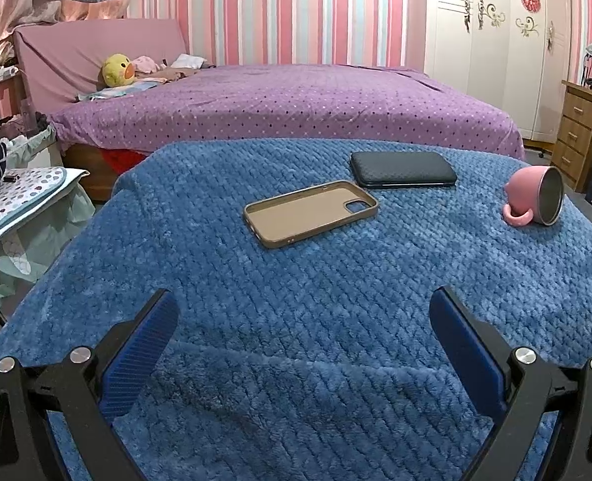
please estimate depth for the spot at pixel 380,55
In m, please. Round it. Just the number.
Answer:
2.4
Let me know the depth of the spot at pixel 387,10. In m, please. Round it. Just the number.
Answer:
2.1
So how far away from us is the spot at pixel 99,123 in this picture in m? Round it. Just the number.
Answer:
1.0
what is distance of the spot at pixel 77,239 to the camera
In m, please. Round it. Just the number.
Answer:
0.3
